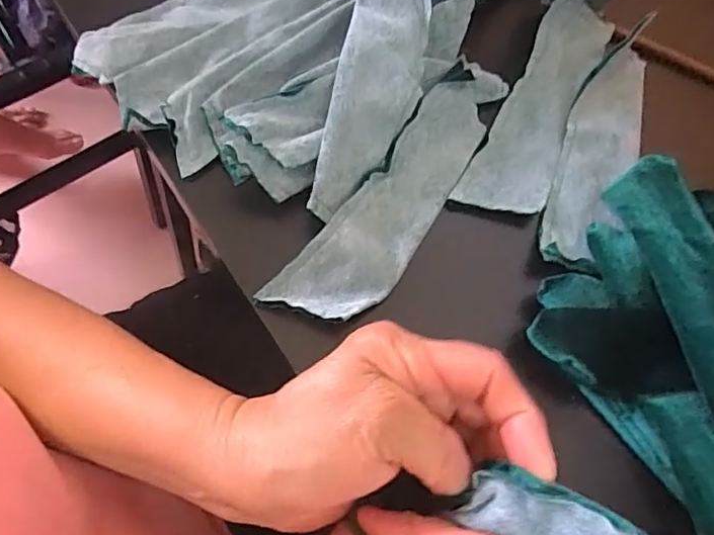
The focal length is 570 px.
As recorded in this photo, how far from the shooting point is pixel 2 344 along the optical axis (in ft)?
0.828

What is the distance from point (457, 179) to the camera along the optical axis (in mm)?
362

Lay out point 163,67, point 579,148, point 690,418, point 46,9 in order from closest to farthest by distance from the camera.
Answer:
point 690,418, point 163,67, point 579,148, point 46,9

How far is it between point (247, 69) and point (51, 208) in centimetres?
90.0

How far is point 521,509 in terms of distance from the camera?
0.227m

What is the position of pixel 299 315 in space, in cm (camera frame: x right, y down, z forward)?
(-3.3, 2.6, 31.4)

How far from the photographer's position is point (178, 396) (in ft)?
0.798

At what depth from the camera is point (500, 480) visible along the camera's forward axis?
0.230 meters

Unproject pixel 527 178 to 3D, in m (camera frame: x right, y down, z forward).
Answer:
(0.104, -0.056, 0.370)

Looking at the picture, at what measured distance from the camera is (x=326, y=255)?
0.315 m

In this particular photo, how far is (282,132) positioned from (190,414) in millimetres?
166

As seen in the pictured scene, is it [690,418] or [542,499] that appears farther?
[690,418]

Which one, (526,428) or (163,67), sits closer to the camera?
(526,428)

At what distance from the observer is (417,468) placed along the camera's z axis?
22.8cm

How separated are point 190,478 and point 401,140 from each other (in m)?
0.225

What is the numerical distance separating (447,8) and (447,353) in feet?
0.777

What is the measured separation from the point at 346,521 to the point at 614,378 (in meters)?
0.159

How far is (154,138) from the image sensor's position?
33.8cm

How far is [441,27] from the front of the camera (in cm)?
37.2

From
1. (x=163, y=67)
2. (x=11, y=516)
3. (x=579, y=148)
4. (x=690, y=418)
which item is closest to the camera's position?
(x=11, y=516)

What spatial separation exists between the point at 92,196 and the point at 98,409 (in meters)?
0.952

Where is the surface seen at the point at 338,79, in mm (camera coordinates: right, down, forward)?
(-12, -110, 332)

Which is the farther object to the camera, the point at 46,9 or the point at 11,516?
the point at 46,9
